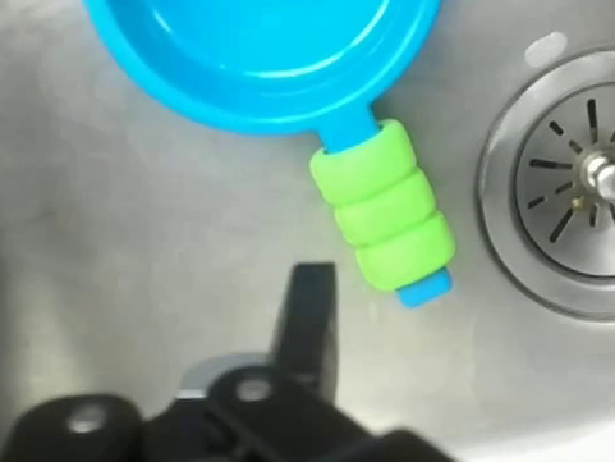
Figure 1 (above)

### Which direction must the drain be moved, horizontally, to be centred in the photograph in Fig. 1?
Left

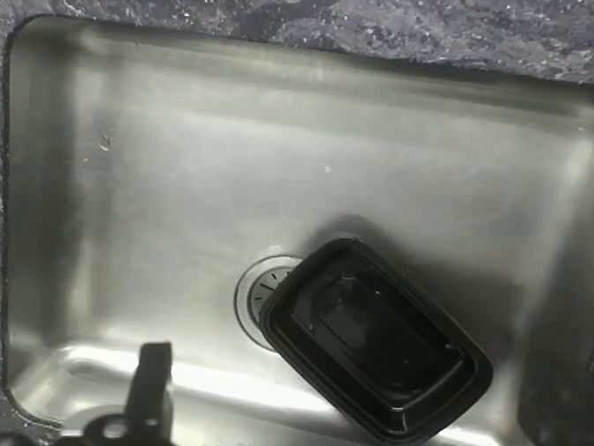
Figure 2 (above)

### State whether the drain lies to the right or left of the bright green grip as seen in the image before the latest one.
Right

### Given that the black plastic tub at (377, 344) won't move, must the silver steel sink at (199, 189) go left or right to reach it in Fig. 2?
Right

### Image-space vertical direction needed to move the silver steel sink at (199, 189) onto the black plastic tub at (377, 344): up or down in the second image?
Down

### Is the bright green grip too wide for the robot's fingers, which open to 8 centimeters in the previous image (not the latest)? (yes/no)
No

